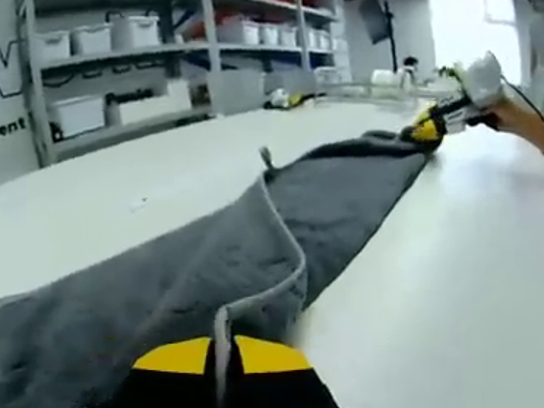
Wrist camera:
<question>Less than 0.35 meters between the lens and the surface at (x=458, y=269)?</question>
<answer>yes</answer>
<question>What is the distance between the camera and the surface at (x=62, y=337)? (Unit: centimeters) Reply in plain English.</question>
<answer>In this image, the depth of the surface at (x=62, y=337) is roughly 15.6 centimeters.</answer>
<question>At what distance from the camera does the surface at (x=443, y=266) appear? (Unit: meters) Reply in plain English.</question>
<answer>The distance between the lens and the surface at (x=443, y=266) is 0.224 meters.</answer>
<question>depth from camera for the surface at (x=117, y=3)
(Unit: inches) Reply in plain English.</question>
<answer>Seen from the camera, the surface at (x=117, y=3) lies at a depth of 82.2 inches.</answer>
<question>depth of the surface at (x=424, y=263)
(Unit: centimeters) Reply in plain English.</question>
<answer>The camera sees the surface at (x=424, y=263) at a depth of 23.2 centimeters.</answer>
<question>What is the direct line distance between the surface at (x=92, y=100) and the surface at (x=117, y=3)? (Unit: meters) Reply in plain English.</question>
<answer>The direct distance between the surface at (x=92, y=100) and the surface at (x=117, y=3) works out to 1.052 meters.</answer>
